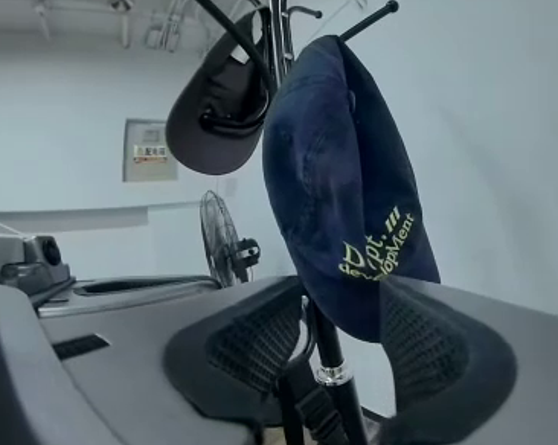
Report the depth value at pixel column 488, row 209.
Somewhere near 0.487 m.

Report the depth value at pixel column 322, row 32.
Somewhere near 0.920 m.

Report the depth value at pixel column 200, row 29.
Somewhere near 1.756 m.

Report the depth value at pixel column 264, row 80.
Somewhere near 0.290 m.

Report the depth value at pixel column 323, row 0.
Somewhere near 0.860 m.

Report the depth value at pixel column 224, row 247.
Somewhere near 1.302 m.

